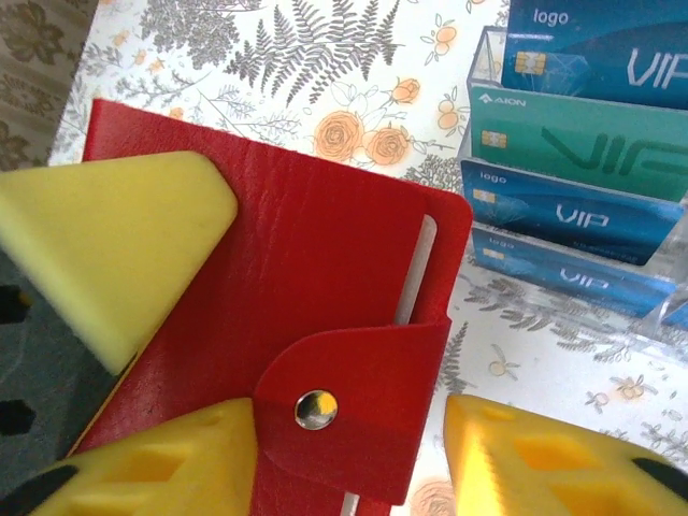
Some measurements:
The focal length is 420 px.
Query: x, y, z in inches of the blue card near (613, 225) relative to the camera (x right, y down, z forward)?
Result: (4.4, -0.5, 6.9)
